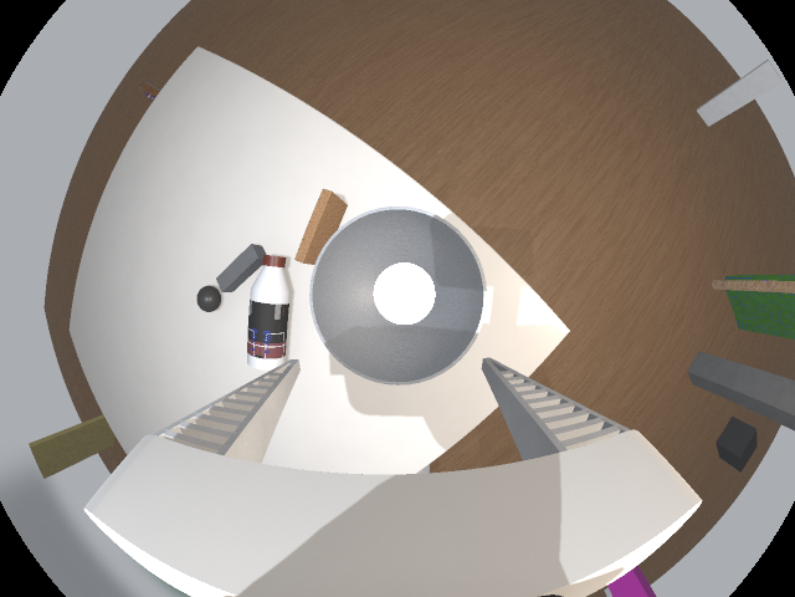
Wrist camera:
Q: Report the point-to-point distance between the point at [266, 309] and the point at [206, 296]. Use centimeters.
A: 12.1 cm
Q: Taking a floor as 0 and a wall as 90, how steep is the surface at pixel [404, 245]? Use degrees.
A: 51 deg
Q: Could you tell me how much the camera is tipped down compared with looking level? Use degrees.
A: 82 deg
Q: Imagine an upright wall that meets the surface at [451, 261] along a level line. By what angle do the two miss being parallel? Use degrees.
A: 32 deg
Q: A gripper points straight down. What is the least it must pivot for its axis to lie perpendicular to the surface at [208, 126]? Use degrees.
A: 0 deg
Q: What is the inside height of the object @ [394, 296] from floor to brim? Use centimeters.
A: 7.9 cm
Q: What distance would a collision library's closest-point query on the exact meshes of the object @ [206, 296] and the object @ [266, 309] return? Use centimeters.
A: 7.4 cm
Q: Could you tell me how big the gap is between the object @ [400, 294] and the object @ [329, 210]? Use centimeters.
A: 3.0 cm
